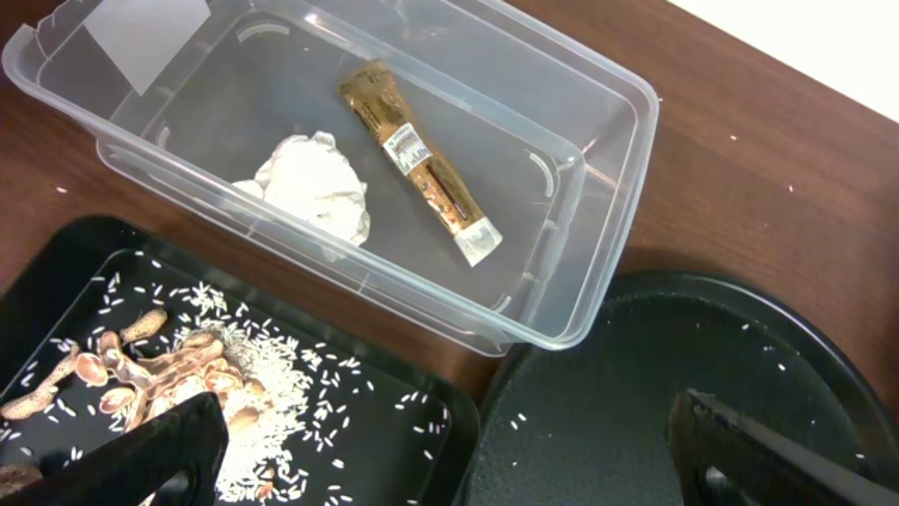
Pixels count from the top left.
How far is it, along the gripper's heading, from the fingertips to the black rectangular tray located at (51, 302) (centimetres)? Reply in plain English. The forward offset of the black rectangular tray located at (51, 302) from the gripper's fingertips along the gripper's pointing direction is 16.0 centimetres.
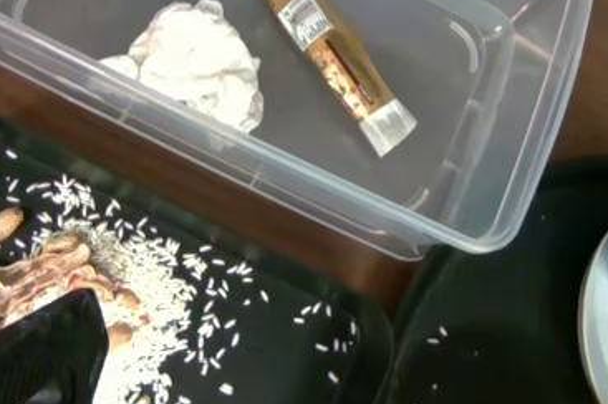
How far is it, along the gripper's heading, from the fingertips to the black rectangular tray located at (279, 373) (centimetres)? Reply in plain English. The forward offset of the black rectangular tray located at (279, 373) from the gripper's fingertips along the gripper's pointing direction is 13.3 centimetres.
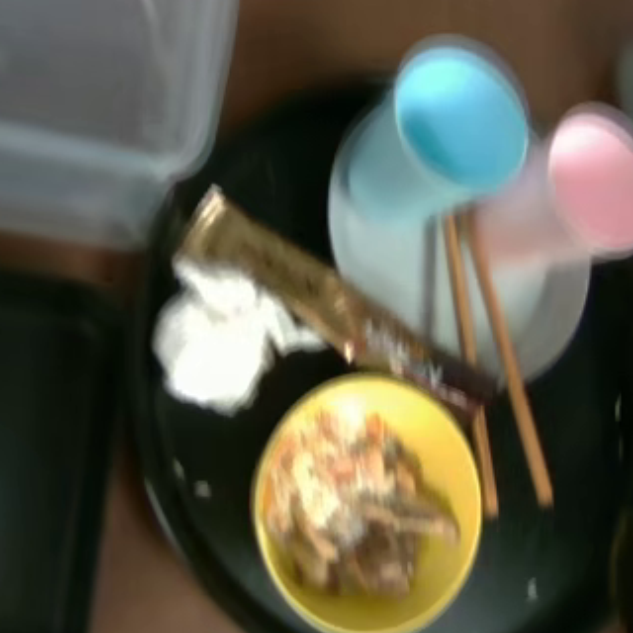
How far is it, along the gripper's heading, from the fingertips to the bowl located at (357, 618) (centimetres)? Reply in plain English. The forward offset of the bowl located at (357, 618) from the gripper's fingertips along the gripper's pointing direction is 14.2 centimetres.
